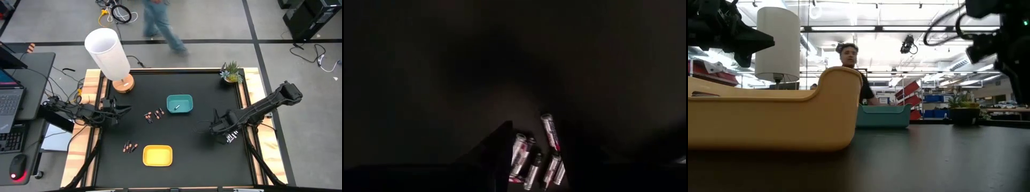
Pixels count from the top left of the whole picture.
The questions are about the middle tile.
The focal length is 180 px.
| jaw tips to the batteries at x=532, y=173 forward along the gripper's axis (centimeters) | 4 |
